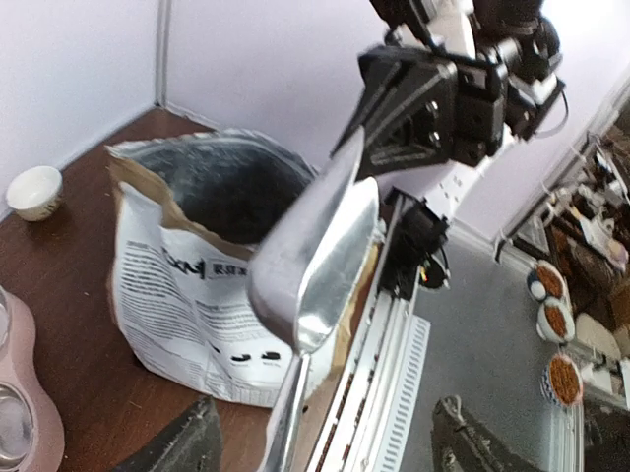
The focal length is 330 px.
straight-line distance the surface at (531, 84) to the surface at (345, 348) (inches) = 11.8
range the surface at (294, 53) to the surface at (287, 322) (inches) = 27.5
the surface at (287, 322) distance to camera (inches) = 4.7
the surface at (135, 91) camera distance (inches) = 28.2
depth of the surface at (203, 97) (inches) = 31.2
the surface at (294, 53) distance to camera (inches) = 25.5
